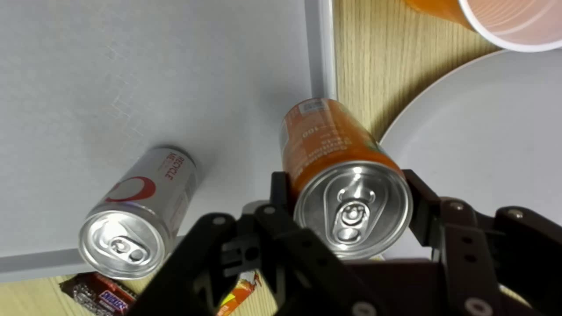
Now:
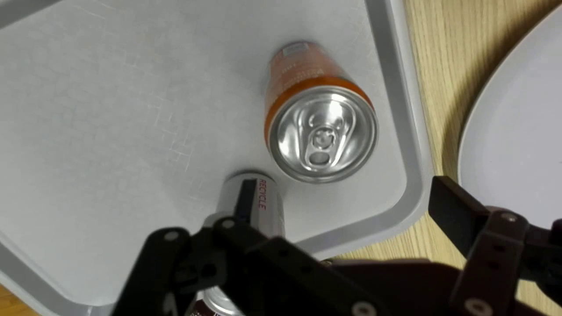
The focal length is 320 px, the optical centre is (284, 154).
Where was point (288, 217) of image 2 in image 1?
[202, 205]
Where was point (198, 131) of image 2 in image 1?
[131, 96]
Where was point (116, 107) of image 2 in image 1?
[56, 51]
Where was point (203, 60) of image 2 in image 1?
[151, 30]
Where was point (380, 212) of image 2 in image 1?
hidden
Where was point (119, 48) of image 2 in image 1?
out of view
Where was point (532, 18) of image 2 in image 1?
[442, 73]
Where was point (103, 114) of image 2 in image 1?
[41, 55]
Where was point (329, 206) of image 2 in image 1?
[244, 202]
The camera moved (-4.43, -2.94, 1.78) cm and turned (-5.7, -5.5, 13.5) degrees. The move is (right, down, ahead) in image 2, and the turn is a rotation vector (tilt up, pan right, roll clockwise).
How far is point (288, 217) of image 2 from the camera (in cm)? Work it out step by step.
Match in image 1: (202, 205)
Lens distortion: small
Corrected for the turn = (202, 205) rotated by (5.7, 5.5, -13.5) degrees = (245, 186)
Parallax in x = 245 - 288 = -43 px
Pixels from centre = 245 - 284 = -39 px
Depth = (focal length · move right - pixels from centre · move ahead) / parallax = (320 · (-4.43) - (-39) · 1.78) / (-43) = (-1417.6 - (-69.42)) / (-43) = -1348.18 / (-43) = 31.4 cm
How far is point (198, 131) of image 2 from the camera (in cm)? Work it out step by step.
Match in image 1: (131, 96)
Lens distortion: small
Corrected for the turn = (131, 96) rotated by (5.7, 5.5, -13.5) degrees = (152, 99)
Parallax in x = 152 - 198 = -46 px
Pixels from centre = 152 - 284 = -132 px
Depth = (focal length · move right - pixels from centre · move ahead) / parallax = (320 · (-4.43) - (-132) · 1.78) / (-46) = (-1417.6 - (-234.96)) / (-46) = -1182.64 / (-46) = 25.7 cm
